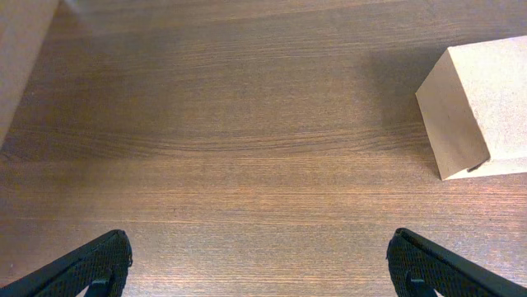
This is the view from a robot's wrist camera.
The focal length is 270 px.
how do i move the hand so it points straight at the box @ (471, 94), left/right and up/down
Give it in millimetres.
216 right, 2 up

